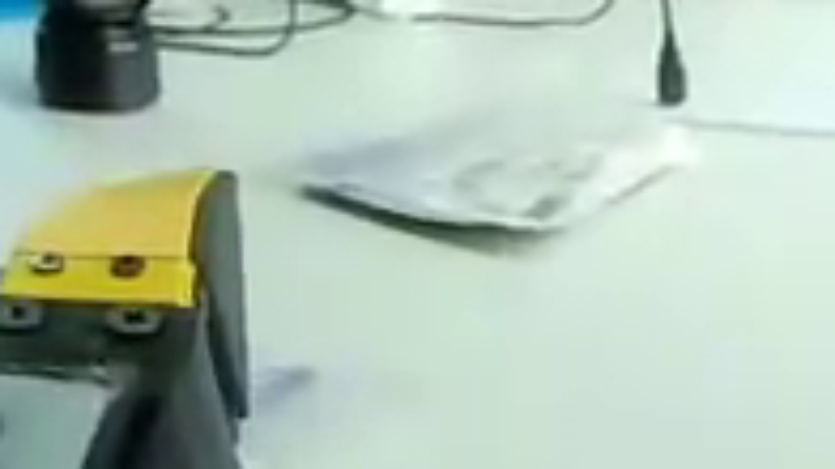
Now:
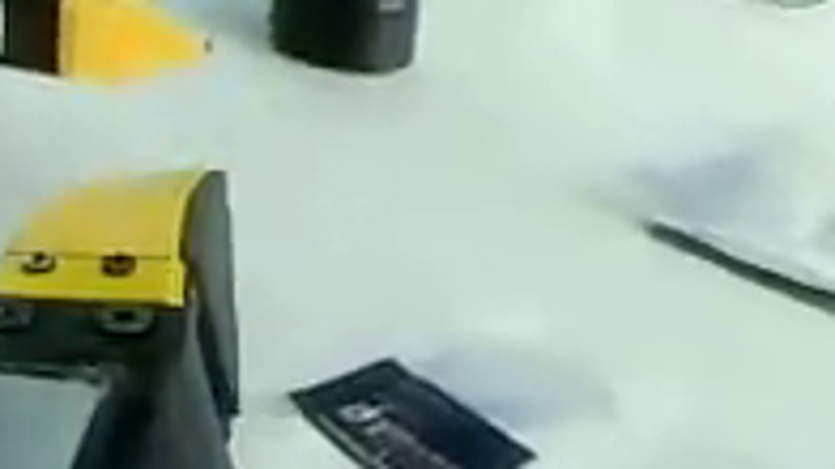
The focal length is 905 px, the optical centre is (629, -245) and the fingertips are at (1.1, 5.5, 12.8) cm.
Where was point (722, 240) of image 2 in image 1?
[358, 191]
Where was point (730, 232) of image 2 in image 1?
[367, 183]
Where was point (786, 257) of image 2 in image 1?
[409, 198]
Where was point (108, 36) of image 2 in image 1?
out of view
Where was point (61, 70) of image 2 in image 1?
out of view
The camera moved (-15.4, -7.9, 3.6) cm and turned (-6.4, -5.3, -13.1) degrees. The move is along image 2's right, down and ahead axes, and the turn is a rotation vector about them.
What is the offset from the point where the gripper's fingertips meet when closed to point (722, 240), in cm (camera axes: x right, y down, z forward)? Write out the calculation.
Match in image 1: (358, 191)
Lens distortion: too large to triangulate
Depth by eye ≈ 32.6 cm
Right of the camera ≈ 3.7 cm
Down from the camera ≈ 19.6 cm
Offset = (right, down, depth) − fingertips = (3.7, 19.6, 32.6) − (1.1, 5.5, 12.8) = (2.6, 14.1, 19.8) cm
Is that point where the fingertips would close? no
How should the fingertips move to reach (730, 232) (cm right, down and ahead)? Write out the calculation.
Match in image 1: (367, 183)
Lens distortion: too large to triangulate
Depth by eye ≈ 33.3 cm
Right of the camera ≈ 4.2 cm
Down from the camera ≈ 19.6 cm
Offset = (right, down, depth) − fingertips = (4.2, 19.6, 33.3) − (1.1, 5.5, 12.8) = (3.1, 14.1, 20.5) cm
Is that point where the fingertips would close? no
